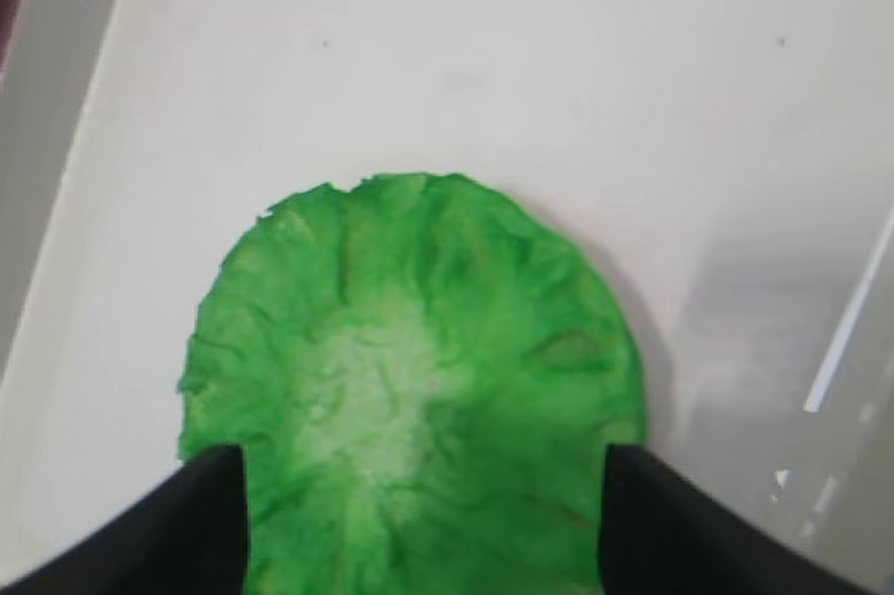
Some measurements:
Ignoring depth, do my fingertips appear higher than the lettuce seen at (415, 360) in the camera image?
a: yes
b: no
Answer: b: no
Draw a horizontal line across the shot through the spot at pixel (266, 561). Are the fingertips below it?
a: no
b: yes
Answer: a: no
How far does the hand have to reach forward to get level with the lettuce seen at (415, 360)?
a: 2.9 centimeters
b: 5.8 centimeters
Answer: b: 5.8 centimeters
